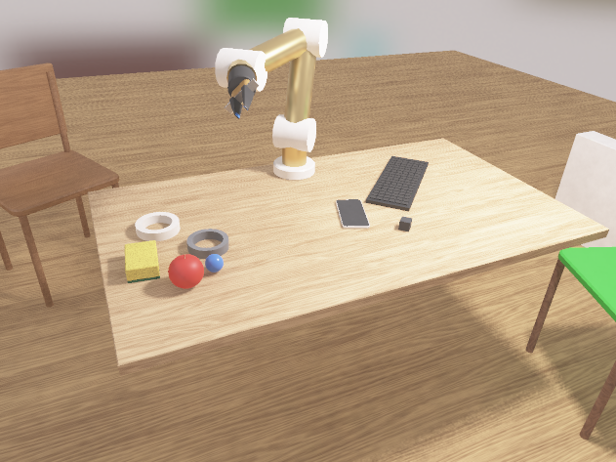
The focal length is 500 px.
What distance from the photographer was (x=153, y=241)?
1188 mm

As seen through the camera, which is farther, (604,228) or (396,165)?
(396,165)

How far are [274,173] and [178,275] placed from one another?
646 mm

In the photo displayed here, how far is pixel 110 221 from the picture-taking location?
4.381 feet

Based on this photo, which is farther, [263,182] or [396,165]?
[396,165]

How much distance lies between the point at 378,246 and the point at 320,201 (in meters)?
0.275

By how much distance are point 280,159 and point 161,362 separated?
0.867 meters

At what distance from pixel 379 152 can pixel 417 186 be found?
1.003 ft

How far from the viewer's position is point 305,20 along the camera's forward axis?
4.819 feet

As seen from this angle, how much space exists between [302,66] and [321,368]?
3.438 ft

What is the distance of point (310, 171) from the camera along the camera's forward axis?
62.86 inches

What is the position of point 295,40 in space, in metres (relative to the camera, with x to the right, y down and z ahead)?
(-0.037, -0.549, 1.431)

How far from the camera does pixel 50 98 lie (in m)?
2.128

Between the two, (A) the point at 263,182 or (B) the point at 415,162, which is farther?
(B) the point at 415,162

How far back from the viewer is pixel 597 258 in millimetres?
1660

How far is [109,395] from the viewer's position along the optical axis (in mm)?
1679

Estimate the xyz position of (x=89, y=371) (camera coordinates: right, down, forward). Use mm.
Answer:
(-777, 500, 1763)

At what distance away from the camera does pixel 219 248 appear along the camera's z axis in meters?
1.199

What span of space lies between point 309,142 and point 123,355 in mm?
879

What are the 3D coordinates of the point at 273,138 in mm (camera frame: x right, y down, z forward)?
(-106, -289, 1545)

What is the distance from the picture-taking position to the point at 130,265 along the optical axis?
1.104 metres
